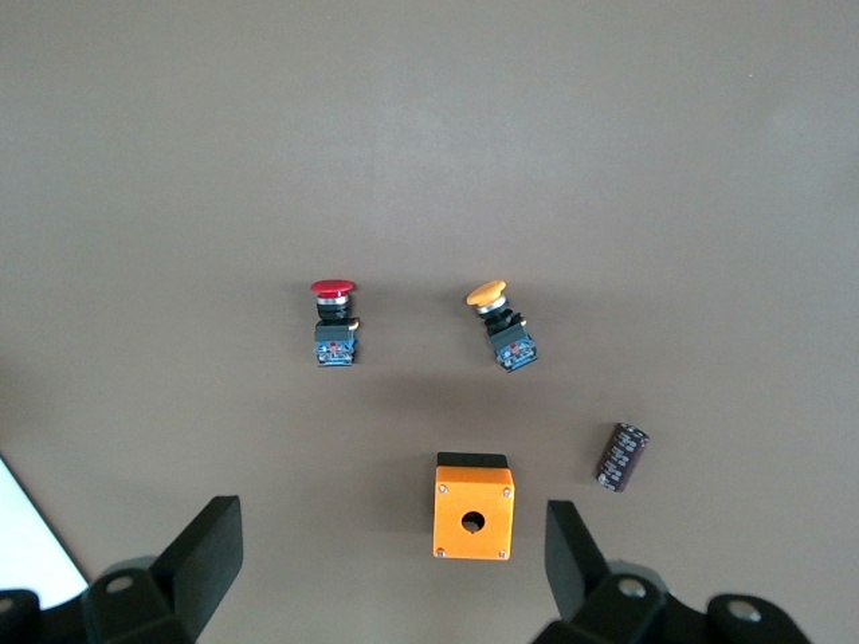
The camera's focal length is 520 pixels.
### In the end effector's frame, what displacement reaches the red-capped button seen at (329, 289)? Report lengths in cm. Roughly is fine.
Left 8 cm / up 6 cm / forward 32 cm.

